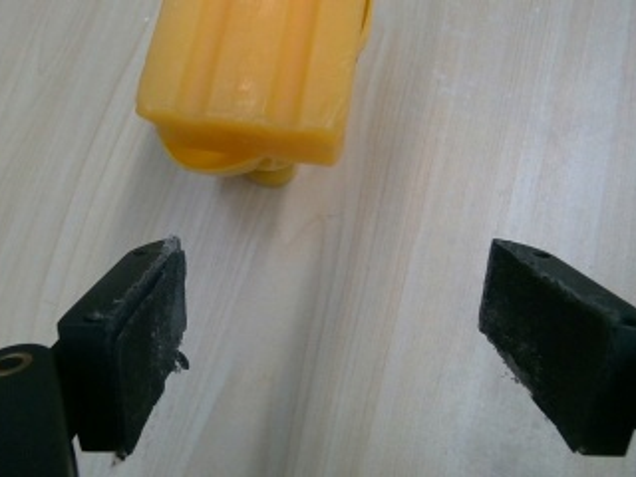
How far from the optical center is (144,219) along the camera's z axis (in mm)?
222

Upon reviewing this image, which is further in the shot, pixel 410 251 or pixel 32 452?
pixel 410 251

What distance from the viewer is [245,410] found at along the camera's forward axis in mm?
199

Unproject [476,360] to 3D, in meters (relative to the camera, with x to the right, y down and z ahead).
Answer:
(0.071, 0.056, 0.199)

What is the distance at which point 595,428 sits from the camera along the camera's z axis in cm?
7.1

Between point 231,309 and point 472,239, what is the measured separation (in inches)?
4.77

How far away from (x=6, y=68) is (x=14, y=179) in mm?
73

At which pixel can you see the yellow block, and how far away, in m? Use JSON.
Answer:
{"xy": [257, 74], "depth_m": 0.140}

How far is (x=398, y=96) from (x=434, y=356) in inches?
5.23

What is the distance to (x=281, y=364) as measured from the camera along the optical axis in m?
0.202

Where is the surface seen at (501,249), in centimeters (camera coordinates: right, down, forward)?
(3.9, 0.2, 9.3)

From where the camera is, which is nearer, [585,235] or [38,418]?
[38,418]

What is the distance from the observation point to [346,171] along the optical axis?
0.222 metres

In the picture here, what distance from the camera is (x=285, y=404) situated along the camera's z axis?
19.9 centimetres

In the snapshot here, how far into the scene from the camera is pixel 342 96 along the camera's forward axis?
0.138 m

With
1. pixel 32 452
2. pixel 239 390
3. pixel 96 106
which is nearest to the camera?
pixel 32 452

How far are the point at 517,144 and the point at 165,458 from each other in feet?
0.748

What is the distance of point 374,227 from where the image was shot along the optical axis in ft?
0.705
